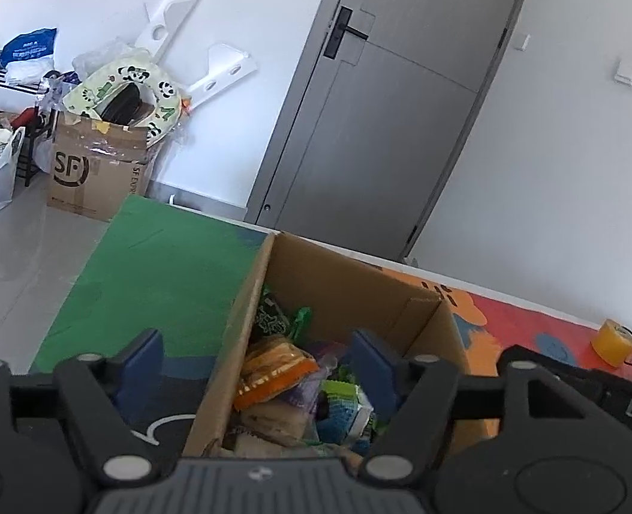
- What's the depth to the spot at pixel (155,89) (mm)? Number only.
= 1383
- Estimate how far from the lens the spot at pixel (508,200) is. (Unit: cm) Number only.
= 161.2
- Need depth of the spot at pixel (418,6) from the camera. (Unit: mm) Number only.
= 1655
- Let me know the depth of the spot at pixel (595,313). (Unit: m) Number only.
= 1.095
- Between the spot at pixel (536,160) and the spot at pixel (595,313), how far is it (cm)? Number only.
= 64.4
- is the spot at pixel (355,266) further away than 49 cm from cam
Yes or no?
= no
